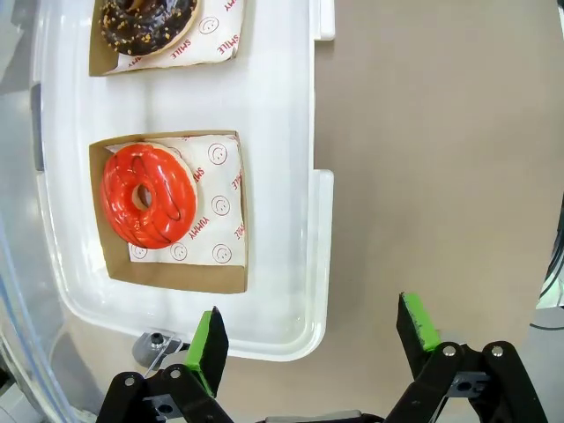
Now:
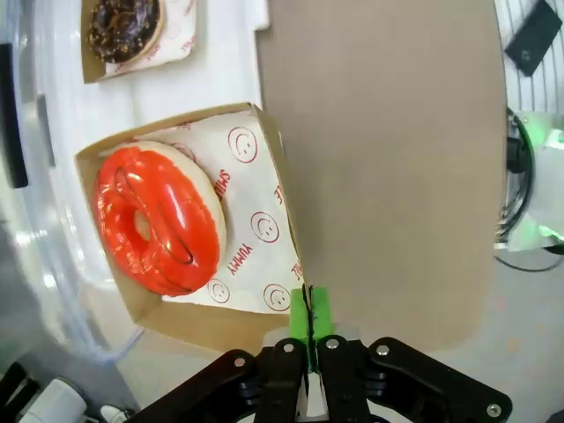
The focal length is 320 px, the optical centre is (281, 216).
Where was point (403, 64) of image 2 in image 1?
[475, 110]
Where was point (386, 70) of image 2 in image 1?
[457, 114]
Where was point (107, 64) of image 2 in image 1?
[120, 56]
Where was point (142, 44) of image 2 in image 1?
[169, 35]
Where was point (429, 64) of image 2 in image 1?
[501, 114]
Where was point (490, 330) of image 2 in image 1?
hidden
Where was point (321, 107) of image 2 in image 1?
[380, 146]
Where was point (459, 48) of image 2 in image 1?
[531, 100]
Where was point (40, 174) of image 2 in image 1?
[26, 177]
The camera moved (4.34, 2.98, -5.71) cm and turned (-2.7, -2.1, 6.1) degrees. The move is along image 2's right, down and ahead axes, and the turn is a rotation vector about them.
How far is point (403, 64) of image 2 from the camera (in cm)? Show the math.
In image 1: (475, 110)
Lens distortion: too large to triangulate
Depth by eye ≈ 27.3 cm
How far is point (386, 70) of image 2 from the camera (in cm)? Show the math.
In image 1: (457, 114)
Lens distortion: too large to triangulate
Depth by eye ≈ 27.8 cm
